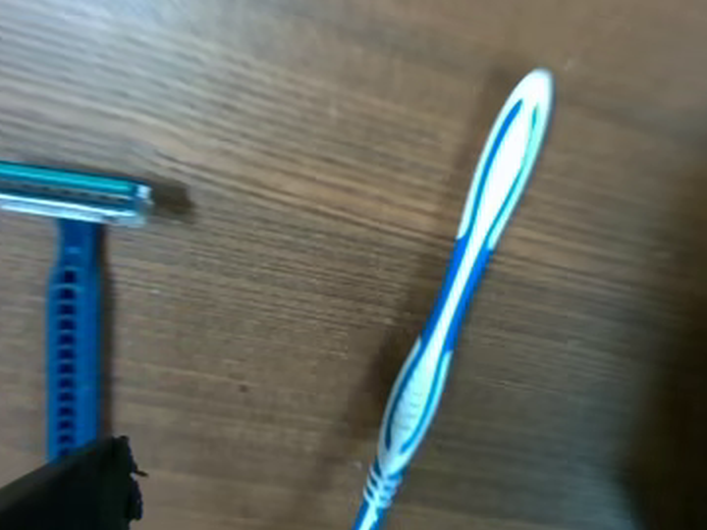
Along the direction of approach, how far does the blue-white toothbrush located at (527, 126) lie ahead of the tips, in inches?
3.7
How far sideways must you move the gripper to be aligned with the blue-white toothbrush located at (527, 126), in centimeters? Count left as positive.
-2.3
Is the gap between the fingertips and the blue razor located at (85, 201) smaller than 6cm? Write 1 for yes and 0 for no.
0
